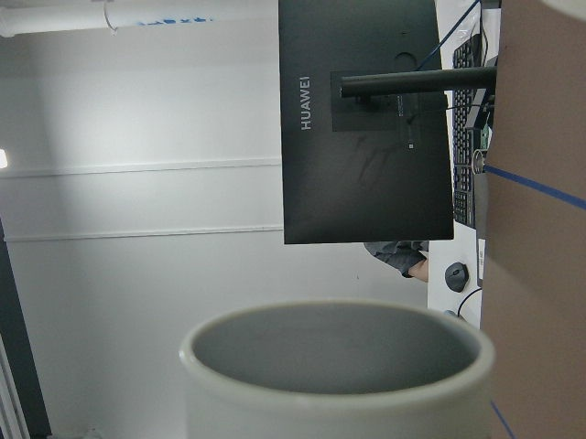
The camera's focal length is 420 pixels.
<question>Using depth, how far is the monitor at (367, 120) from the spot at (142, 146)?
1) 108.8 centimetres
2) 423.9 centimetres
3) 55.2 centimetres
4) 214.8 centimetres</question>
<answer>4)</answer>
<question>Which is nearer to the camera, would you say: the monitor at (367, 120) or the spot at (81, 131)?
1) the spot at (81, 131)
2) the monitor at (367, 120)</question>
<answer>2)</answer>
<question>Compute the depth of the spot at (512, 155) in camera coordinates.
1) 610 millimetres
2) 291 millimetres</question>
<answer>1)</answer>
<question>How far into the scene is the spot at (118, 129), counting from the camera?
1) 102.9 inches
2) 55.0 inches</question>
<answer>1)</answer>
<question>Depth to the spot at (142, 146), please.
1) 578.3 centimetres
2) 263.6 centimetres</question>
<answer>2)</answer>
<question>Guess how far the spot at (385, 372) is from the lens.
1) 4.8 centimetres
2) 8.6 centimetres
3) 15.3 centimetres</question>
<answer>3)</answer>
